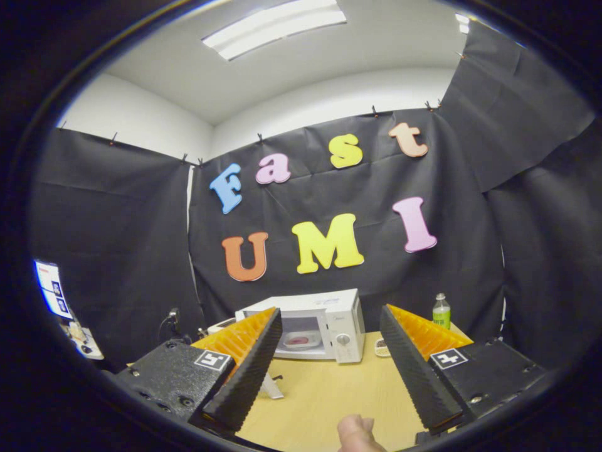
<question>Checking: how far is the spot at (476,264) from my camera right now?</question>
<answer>approximately 0.696m</answer>
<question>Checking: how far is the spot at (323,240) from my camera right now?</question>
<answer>approximately 1.042m</answer>
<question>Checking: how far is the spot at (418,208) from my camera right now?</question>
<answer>approximately 0.886m</answer>
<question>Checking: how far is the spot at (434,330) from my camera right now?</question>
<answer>approximately 0.086m</answer>
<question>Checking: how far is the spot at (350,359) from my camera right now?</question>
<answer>approximately 0.485m</answer>
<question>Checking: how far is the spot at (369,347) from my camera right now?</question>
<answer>approximately 0.592m</answer>
